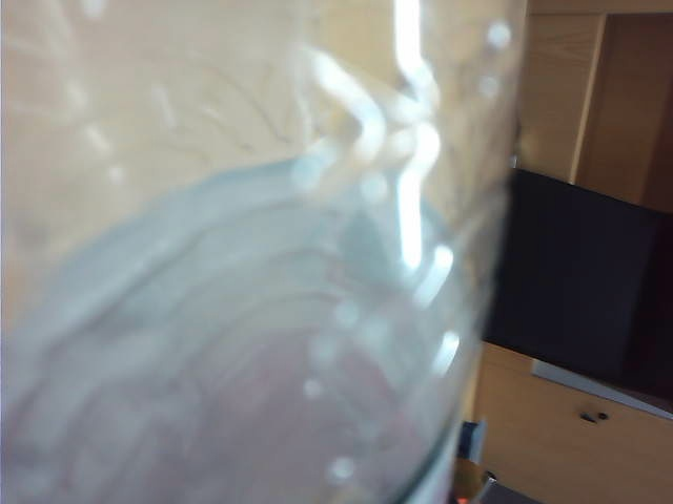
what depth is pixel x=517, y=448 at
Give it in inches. 63.2
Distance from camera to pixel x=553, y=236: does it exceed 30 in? Yes
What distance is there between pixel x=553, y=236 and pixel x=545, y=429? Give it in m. 0.740
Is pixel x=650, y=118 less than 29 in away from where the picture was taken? No
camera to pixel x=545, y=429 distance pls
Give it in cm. 152.6
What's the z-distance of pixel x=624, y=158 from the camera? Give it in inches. 56.3
